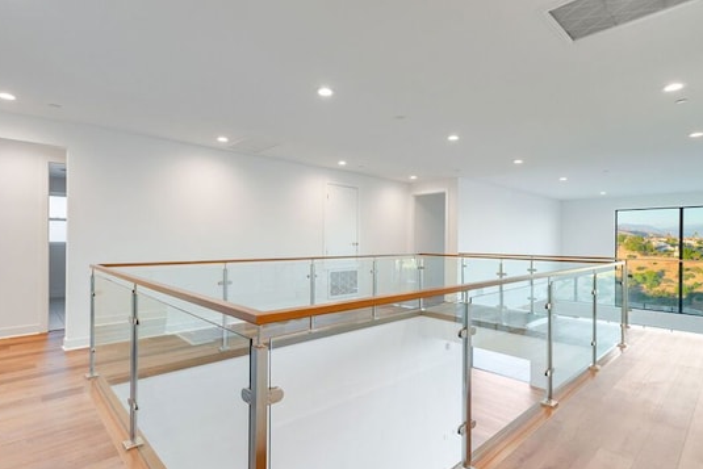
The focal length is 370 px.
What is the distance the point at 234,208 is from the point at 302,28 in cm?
364

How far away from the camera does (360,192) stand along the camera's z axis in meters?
7.33

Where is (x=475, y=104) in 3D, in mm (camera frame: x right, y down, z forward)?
(1201, -1255, 3582)

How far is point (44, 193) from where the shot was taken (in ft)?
16.2

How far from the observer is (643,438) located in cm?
232

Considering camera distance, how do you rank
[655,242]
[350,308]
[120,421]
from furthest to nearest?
[655,242] > [120,421] > [350,308]

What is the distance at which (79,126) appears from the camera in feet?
14.4

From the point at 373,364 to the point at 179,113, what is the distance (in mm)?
3415

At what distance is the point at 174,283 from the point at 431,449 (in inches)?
129

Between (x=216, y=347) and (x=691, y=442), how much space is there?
3010 mm

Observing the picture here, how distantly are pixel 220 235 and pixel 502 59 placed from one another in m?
4.26

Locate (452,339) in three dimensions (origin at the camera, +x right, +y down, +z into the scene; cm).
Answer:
(61, 64, 218)

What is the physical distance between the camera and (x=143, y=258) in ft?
15.6

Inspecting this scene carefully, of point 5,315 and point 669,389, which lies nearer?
point 669,389

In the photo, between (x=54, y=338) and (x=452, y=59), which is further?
(x=54, y=338)

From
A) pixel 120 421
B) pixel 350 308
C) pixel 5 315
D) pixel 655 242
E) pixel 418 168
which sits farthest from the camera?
pixel 655 242

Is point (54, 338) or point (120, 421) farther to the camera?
point (54, 338)

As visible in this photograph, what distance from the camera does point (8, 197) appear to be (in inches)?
184

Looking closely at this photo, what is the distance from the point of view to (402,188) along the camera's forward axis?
8.21 m

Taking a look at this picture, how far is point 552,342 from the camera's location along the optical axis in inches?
117

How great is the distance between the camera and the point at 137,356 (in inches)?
95.3

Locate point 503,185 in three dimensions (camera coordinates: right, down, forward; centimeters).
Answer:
(362, -114, 866)

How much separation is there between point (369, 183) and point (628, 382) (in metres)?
5.34
